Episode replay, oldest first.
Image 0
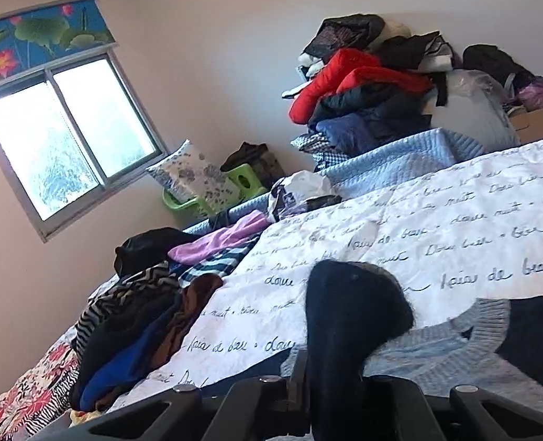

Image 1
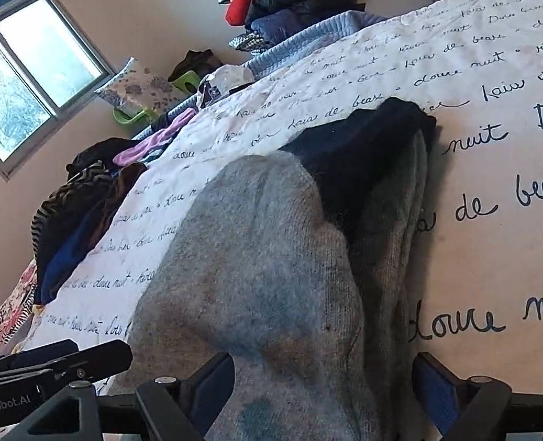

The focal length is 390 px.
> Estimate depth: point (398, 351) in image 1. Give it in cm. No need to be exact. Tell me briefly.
Roughly 15cm.
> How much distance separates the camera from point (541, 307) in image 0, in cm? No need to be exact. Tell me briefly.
23cm from the camera.
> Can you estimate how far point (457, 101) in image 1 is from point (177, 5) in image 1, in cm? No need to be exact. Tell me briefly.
It comes to 295cm.
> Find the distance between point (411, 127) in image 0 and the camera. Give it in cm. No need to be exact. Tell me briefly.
Maybe 169cm.
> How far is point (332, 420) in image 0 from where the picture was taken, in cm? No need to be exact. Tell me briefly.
I'd estimate 8cm.
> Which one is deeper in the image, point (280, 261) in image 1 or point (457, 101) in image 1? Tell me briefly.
Point (457, 101) in image 1.
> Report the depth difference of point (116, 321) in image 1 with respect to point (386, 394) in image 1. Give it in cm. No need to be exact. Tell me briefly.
25cm farther.
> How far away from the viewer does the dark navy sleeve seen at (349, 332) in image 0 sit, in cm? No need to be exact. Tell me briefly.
Roughly 9cm.
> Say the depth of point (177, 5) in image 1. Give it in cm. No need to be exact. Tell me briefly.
About 262cm from the camera.
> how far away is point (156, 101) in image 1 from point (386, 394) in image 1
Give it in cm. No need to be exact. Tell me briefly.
~252cm
